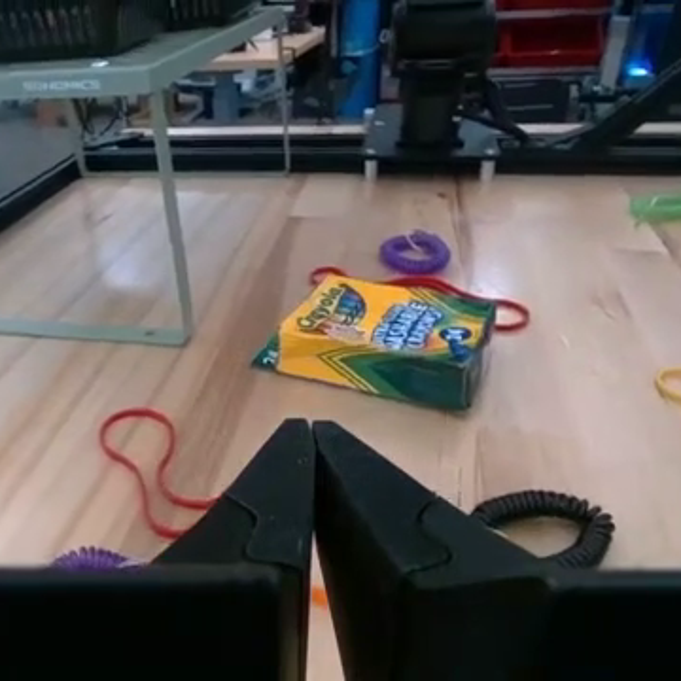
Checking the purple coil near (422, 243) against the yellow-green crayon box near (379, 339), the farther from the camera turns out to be the purple coil.
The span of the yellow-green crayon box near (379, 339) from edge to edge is 10.2 cm.
